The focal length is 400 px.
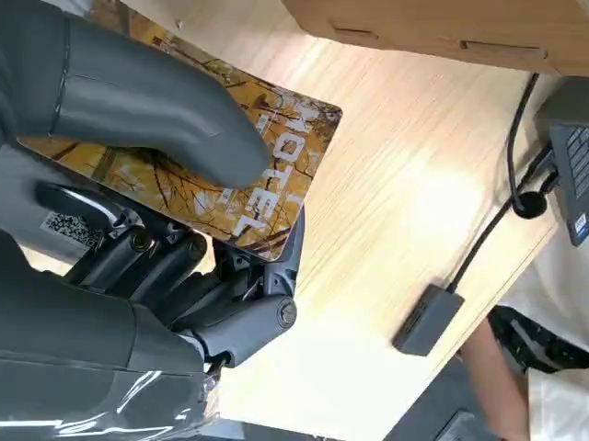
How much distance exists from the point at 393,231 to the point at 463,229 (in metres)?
0.114

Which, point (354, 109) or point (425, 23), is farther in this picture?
point (354, 109)

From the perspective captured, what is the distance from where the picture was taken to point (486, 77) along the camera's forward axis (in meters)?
0.326

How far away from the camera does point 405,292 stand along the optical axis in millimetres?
409

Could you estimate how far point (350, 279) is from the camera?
0.344 metres

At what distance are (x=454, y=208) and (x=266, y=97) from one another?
1.001 ft

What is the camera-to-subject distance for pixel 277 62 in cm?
21.2

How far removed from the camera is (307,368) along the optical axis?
14.62 inches

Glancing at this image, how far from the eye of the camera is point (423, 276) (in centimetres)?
41.5

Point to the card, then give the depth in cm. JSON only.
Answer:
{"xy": [295, 167], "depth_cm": 12.6}

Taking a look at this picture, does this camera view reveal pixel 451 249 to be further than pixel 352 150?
Yes

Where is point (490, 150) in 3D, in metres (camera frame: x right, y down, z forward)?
(0.179, -0.065, 0.380)

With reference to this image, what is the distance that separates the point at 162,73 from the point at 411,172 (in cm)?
26.9

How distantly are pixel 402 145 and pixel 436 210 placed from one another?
0.322ft

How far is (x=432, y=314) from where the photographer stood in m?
0.425

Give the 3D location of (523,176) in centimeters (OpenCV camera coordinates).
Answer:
(23.8, -4.6, 43.6)

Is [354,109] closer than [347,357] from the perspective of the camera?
Yes

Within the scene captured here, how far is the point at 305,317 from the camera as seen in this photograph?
0.331m
